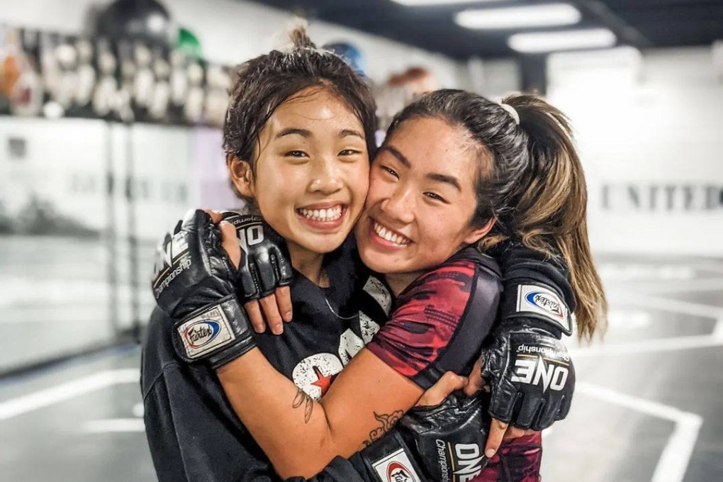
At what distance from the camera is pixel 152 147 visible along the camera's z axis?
945 centimetres

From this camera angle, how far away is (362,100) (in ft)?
4.54

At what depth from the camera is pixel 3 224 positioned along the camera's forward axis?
11.4 m

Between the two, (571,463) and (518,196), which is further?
(571,463)

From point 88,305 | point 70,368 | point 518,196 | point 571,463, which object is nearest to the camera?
point 518,196

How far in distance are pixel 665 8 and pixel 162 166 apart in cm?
696

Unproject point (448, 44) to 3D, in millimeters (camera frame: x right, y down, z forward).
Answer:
(1622, -3674, 14031)

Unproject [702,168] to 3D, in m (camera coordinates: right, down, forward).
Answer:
(6.37, -1.36, 14.05)

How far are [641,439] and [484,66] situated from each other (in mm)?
13307

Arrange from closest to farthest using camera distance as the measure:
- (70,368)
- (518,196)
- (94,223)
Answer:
1. (518,196)
2. (70,368)
3. (94,223)

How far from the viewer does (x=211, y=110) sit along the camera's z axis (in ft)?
21.8

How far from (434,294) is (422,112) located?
349 millimetres

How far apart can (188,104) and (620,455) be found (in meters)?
4.38

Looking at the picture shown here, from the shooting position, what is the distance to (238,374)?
3.97 ft

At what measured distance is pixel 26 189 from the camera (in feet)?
28.2

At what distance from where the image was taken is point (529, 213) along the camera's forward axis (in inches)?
58.2

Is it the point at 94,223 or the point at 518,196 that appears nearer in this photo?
the point at 518,196

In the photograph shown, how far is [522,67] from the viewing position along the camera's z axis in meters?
15.7

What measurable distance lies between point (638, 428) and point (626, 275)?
22.2ft

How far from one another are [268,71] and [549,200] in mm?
590

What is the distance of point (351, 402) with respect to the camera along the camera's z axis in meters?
1.26

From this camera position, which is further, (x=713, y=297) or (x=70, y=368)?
(x=713, y=297)

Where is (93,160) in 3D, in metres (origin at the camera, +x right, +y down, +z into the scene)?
(-3.63, -1.09, 10.20)
